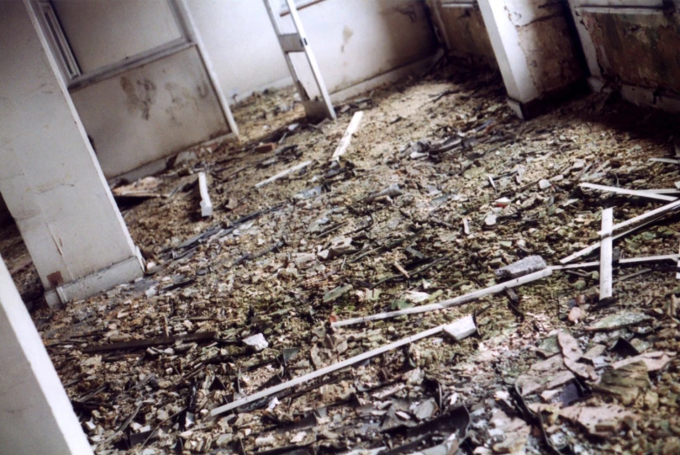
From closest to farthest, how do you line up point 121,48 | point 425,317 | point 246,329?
point 425,317, point 246,329, point 121,48

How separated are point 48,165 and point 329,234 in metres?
2.57

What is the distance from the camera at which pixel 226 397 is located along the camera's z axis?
11.0 ft

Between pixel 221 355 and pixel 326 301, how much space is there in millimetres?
786

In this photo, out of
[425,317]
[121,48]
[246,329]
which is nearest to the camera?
[425,317]

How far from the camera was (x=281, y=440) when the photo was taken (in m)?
2.87

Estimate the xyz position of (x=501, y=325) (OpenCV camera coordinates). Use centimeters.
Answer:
(87, 53, 311)

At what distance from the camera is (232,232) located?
5902 millimetres

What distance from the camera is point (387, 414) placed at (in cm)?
278

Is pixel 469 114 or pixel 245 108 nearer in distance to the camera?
pixel 469 114

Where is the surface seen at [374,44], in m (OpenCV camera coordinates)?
(0.55, -2.88, 9.10)

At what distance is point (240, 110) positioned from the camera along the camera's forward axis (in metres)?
11.4

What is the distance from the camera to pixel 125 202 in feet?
26.3

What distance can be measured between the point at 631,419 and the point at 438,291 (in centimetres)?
151

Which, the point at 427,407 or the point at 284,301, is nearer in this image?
the point at 427,407

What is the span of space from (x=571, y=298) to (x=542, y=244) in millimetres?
660

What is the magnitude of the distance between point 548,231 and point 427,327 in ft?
3.75

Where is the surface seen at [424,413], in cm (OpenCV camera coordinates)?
(40, 87, 271)

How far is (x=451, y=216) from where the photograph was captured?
458 centimetres

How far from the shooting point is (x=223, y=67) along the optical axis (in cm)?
1178

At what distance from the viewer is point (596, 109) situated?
5.21 m

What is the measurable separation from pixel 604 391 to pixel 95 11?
36.3ft

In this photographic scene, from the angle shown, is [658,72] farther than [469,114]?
No
